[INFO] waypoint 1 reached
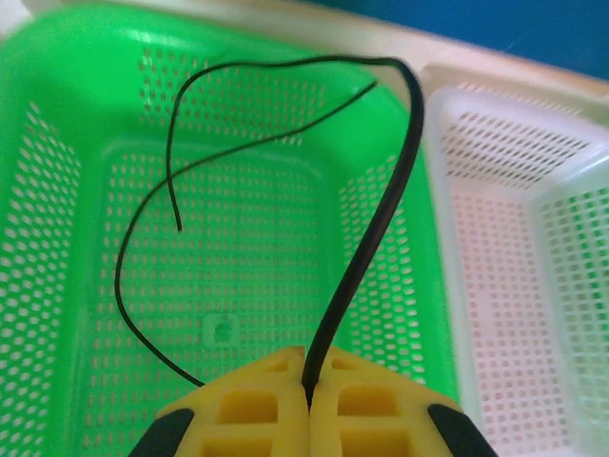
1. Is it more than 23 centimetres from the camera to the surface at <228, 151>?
Yes.
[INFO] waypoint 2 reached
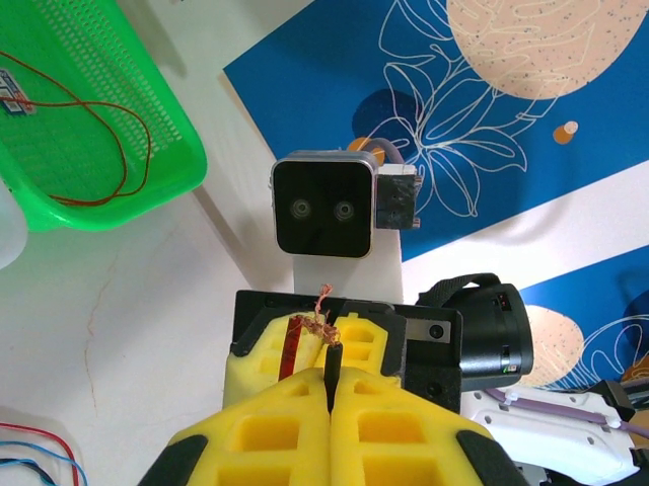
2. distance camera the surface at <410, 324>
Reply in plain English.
Relative to the camera, the surface at <410, 324> sits at a depth of 17.2 centimetres.
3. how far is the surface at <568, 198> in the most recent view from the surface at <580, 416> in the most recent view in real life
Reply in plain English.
Measured in 3D, the distance from the surface at <580, 416> in the most recent view to the surface at <568, 198> in the most recent view is 36.8 centimetres.
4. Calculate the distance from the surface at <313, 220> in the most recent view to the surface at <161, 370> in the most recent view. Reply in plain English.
The segment joining the surface at <313, 220> in the most recent view and the surface at <161, 370> in the most recent view has a length of 38.3 centimetres.
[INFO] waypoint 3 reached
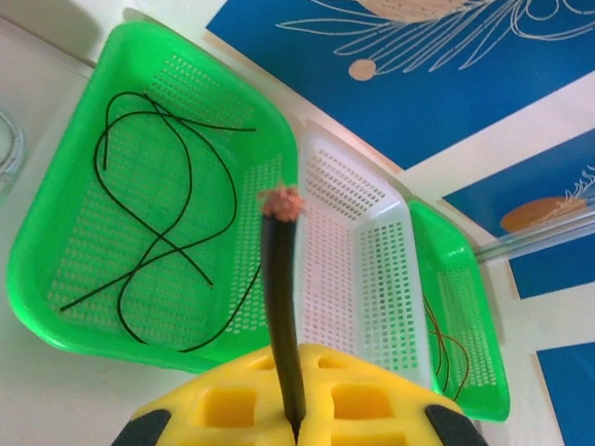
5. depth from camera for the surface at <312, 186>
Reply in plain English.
The surface at <312, 186> appears at a camera distance of 67.2 centimetres.
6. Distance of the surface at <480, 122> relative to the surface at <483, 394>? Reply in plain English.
From the surface at <483, 394> to the surface at <480, 122> it is 49.1 centimetres.
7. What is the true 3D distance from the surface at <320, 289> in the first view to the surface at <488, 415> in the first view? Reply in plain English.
The distance of the surface at <320, 289> in the first view from the surface at <488, 415> in the first view is about 19.9 centimetres.
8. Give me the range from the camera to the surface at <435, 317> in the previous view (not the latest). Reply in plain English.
From the lens, the surface at <435, 317> in the previous view (not the latest) is about 17.3 centimetres away.
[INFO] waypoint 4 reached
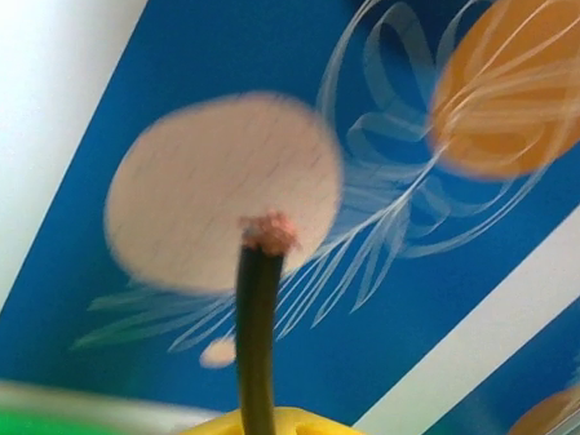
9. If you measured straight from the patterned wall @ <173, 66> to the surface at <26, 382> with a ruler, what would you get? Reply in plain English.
A straight line from the patterned wall @ <173, 66> to the surface at <26, 382> would be 29.4 centimetres long.
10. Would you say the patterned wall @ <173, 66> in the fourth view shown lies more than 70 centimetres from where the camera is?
No.
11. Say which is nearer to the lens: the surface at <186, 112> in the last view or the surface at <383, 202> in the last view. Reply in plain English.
When the surface at <186, 112> in the last view and the surface at <383, 202> in the last view are compared by distance to the camera, the closer is the surface at <186, 112> in the last view.
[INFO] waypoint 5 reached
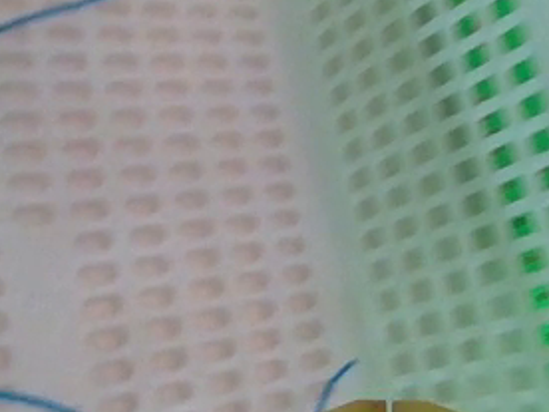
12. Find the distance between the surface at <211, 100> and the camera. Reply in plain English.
From the lens, the surface at <211, 100> is about 26.6 centimetres away.
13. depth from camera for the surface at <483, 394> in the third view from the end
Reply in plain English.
Measured from the camera, the surface at <483, 394> in the third view from the end is 75.0 centimetres away.
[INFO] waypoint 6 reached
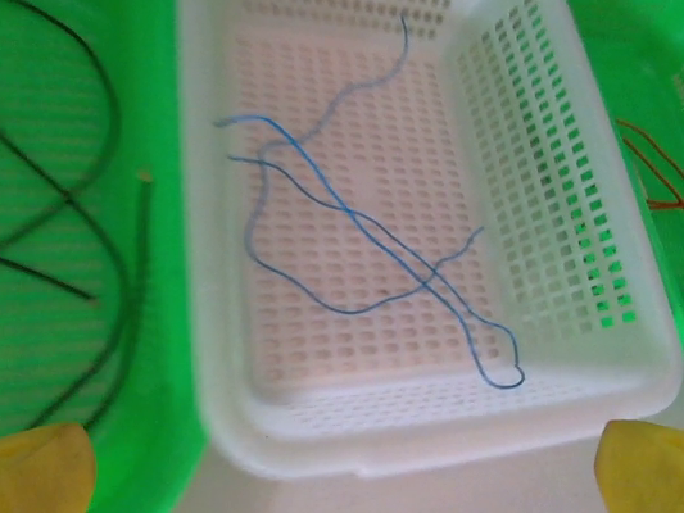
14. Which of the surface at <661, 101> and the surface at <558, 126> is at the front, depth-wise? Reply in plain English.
Of the surface at <558, 126> and the surface at <661, 101>, the one nearer the lens is the surface at <558, 126>.
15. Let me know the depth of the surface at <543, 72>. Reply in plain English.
From where the picture was taken, the surface at <543, 72> is about 36.0 centimetres away.
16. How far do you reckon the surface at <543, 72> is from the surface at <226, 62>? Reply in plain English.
The distance of the surface at <543, 72> from the surface at <226, 62> is about 22.6 centimetres.
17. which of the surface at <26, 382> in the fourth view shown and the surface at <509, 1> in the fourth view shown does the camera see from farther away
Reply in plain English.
Seen from the camera, of the surface at <26, 382> in the fourth view shown and the surface at <509, 1> in the fourth view shown the further one is the surface at <26, 382> in the fourth view shown.
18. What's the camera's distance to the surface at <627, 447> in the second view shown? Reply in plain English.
The distance between the camera and the surface at <627, 447> in the second view shown comes out to 31.5 centimetres.
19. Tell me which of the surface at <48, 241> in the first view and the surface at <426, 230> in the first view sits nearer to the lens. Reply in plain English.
Of the surface at <48, 241> in the first view and the surface at <426, 230> in the first view, the lower depth value goes to the surface at <48, 241> in the first view.
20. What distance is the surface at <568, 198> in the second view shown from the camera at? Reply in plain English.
The z-distance from the camera to the surface at <568, 198> in the second view shown is 58.6 centimetres.
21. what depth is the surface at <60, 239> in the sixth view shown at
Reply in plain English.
Measured from the camera, the surface at <60, 239> in the sixth view shown is 28.6 centimetres away.
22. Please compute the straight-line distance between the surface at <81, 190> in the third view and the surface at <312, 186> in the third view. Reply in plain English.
As the crow flies, the surface at <81, 190> in the third view to the surface at <312, 186> in the third view is 35.9 centimetres.
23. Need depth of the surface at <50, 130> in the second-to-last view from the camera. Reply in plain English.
The distance between the lens and the surface at <50, 130> in the second-to-last view is 24.0 centimetres.
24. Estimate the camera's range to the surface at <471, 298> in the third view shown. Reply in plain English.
Relative to the camera, the surface at <471, 298> in the third view shown sits at a depth of 83.8 centimetres.
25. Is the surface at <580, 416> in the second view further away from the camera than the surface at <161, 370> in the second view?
No.
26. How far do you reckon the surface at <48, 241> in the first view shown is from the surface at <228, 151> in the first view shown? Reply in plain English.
Measured in 3D, the distance from the surface at <48, 241> in the first view shown to the surface at <228, 151> in the first view shown is 14.8 centimetres.
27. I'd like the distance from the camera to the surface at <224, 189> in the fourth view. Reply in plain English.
The estimated depth of the surface at <224, 189> in the fourth view from the camera is 35.8 centimetres.
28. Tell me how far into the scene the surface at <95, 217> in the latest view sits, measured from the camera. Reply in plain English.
Relative to the camera, the surface at <95, 217> in the latest view sits at a depth of 29.6 centimetres.
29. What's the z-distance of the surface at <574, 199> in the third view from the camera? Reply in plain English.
Relative to the camera, the surface at <574, 199> in the third view sits at a depth of 80.4 centimetres.
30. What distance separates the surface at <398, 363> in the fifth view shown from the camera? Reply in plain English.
From where the picture was taken, the surface at <398, 363> in the fifth view shown is about 25.2 centimetres away.
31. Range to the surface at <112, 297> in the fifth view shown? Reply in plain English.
The photo places the surface at <112, 297> in the fifth view shown at a depth of 23.6 centimetres.
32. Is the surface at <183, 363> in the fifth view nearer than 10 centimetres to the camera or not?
No.
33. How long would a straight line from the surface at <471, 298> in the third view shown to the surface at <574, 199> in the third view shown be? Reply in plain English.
The straight-line distance between the surface at <471, 298> in the third view shown and the surface at <574, 199> in the third view shown is 28.2 centimetres.
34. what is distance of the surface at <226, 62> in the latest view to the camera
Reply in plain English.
The surface at <226, 62> in the latest view lies at roughly 35.9 centimetres from the camera.
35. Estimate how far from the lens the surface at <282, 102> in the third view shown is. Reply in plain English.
Along the camera's viewing axis, the surface at <282, 102> in the third view shown is 57.9 centimetres out.
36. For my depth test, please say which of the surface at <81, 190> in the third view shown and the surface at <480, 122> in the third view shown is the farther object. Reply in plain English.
From the camera's viewpoint, the farther of the surface at <81, 190> in the third view shown and the surface at <480, 122> in the third view shown is the surface at <480, 122> in the third view shown.
